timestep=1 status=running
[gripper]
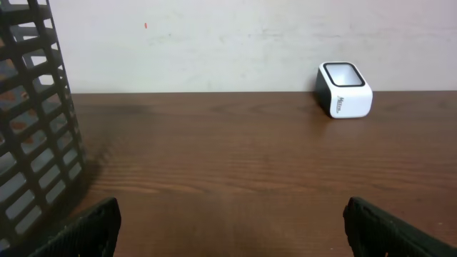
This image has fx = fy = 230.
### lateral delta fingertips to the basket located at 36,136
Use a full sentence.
The lateral shift required before the jaws line up with the basket located at 36,136 is 18.9 centimeters left.

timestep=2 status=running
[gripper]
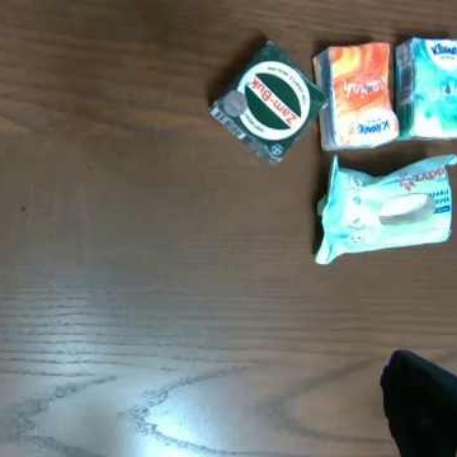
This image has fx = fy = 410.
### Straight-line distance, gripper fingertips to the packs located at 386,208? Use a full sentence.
The gap from the gripper tips to the packs located at 386,208 is around 26.1 centimeters.

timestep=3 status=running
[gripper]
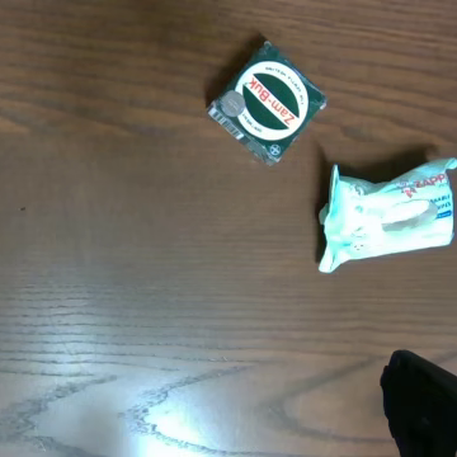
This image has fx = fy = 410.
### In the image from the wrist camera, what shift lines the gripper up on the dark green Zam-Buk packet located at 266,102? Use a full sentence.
The horizontal and vertical correction to target the dark green Zam-Buk packet located at 266,102 is 6.2 centimeters right and 2.4 centimeters up.

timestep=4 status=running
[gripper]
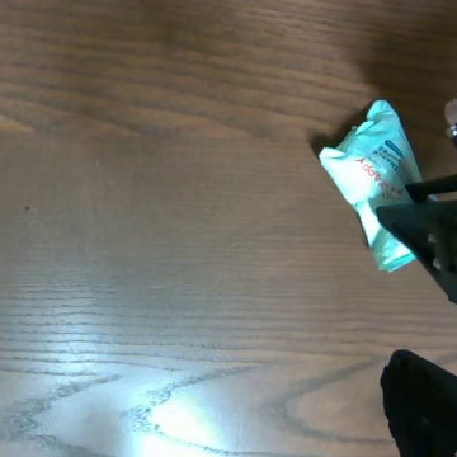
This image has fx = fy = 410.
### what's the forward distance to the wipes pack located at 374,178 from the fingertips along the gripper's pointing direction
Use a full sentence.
Moving straight along its axis, the tool tip reaches the level of the wipes pack located at 374,178 after 22.4 centimeters.

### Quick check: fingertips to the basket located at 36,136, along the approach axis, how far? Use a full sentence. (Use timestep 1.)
Projected onto the approach axis, the distance from the fingertips to the basket located at 36,136 comes to 12.6 centimeters.

